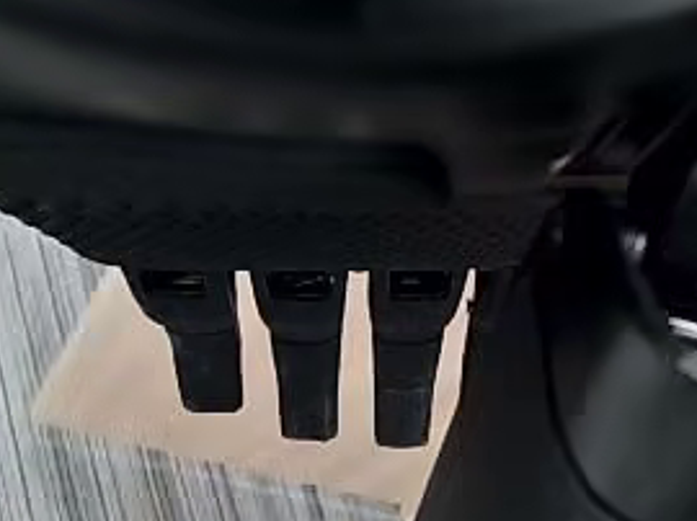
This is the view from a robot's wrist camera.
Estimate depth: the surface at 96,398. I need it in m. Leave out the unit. 0.644
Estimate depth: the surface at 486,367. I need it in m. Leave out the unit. 0.066
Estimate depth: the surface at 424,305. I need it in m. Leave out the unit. 0.128
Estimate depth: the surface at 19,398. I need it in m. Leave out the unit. 0.690
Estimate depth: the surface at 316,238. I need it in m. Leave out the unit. 0.087
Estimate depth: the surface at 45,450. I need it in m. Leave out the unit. 0.677
